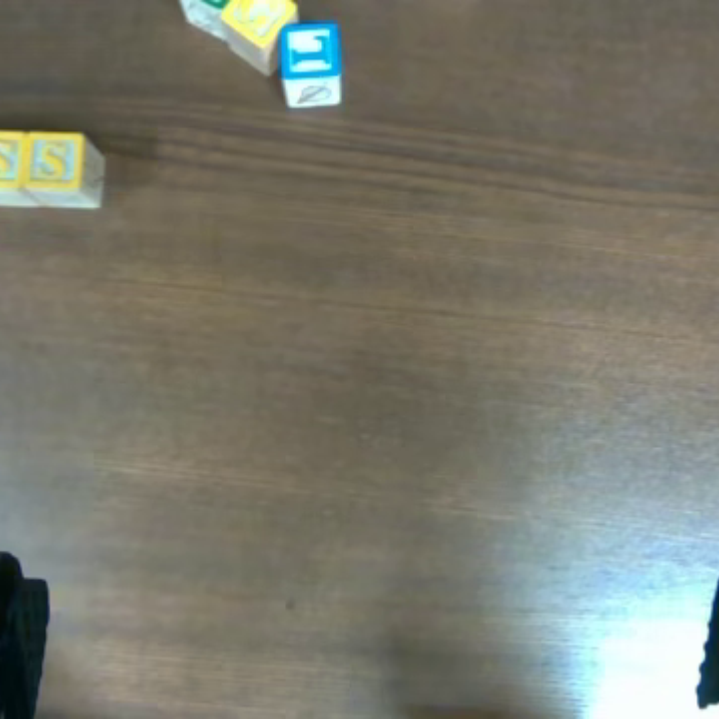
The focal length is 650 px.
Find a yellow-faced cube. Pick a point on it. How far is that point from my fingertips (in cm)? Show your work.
Where the fingertips would meet: at (342, 596), depth ≈ 9.5 cm
Yellow-faced cube: at (62, 158), depth ≈ 33.7 cm
Ahead = object depth − fingertip depth = 33.7 − 9.5 = 24.2 cm
Right of the fingertips ≈ -14.7 cm
Down from the fingertips ≈ -13.9 cm
Distance = √(ahead² + right² + down²) = √(24.2² + (-14.7)² + (-13.9)²) = 31.5 cm
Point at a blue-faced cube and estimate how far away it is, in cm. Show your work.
Location: (306, 40)
Edge pixels: (280, 64), (340, 64)
Apparent size = 340 − 280 = 60 px
Physical size ≈ 3.2 cm
Distance = focal length × physical size / apparent size = 650 × 3.2 / 60 = 34.7 cm
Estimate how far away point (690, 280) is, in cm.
36.1
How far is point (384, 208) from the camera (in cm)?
36.5
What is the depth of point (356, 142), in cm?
36.9
